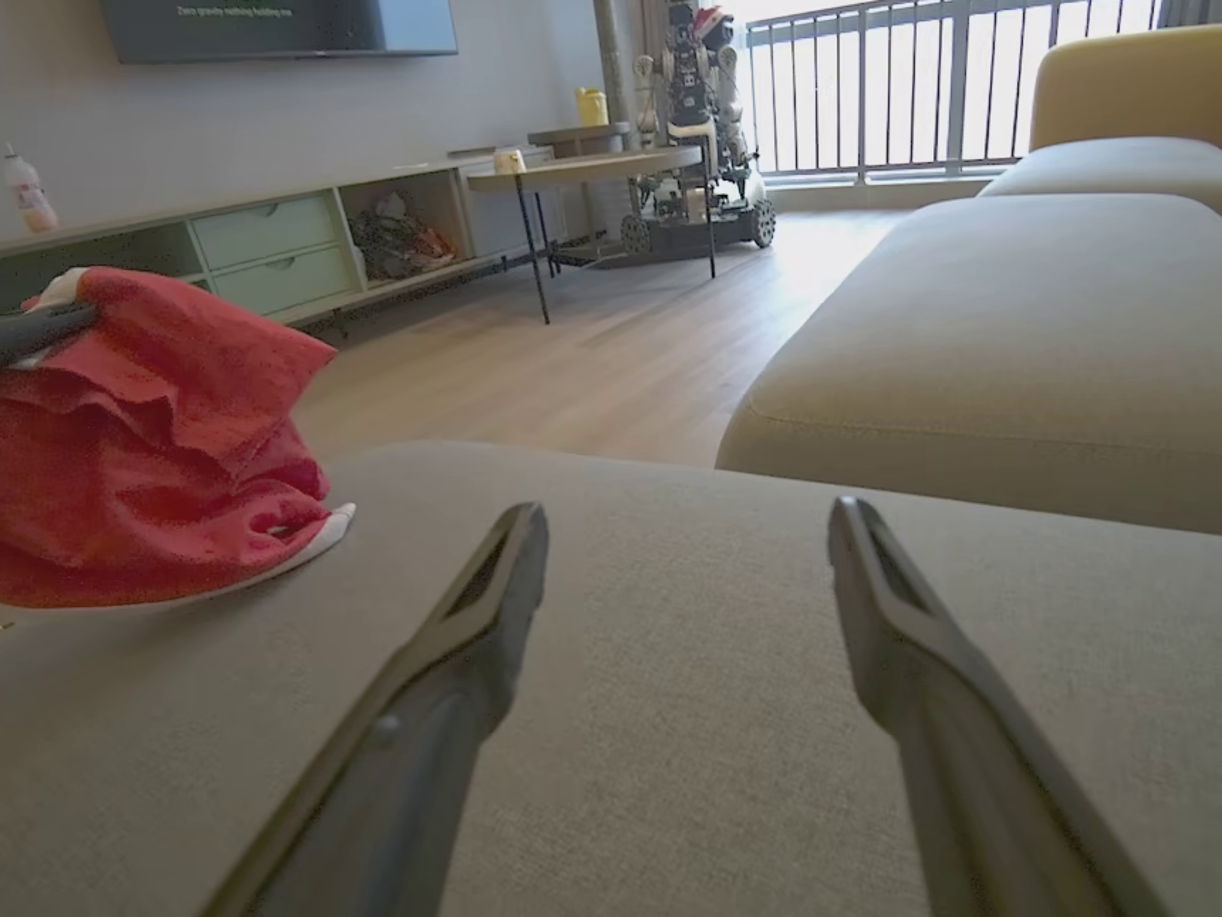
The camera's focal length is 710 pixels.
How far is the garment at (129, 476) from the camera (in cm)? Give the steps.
Actual size ~ 16.8 cm
Edges: (105, 266), (144, 602)
Apparent size = sqrt((144 - 105)**2 + (602 - 266)**2) = 338 px
Depth = focal length * actual size / apparent size = 710 * 16.8 / 338 = 35.3 cm
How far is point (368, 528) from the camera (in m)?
0.419
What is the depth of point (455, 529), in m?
0.406
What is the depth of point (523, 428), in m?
1.428
